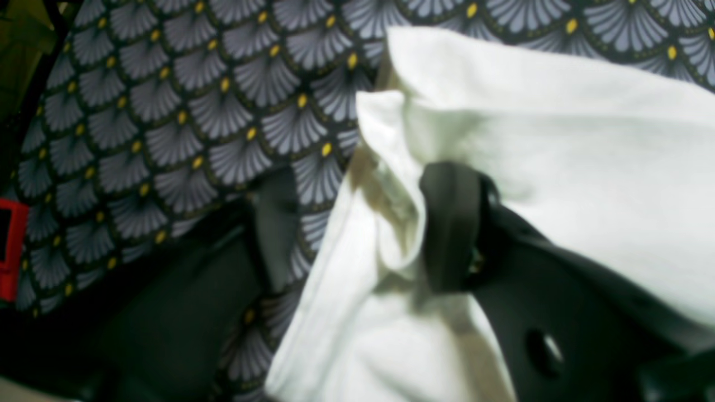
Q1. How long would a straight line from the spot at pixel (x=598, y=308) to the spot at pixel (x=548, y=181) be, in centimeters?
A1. 7.0 centimeters.

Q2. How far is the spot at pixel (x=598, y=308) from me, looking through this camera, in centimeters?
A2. 5.6 centimeters.

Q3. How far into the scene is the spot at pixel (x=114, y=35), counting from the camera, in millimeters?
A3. 157 millimeters.

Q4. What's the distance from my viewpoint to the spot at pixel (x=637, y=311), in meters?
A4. 0.052 meters.

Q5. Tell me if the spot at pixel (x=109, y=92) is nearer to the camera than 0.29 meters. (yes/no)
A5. Yes.

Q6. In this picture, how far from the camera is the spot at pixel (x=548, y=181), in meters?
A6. 0.115 meters.

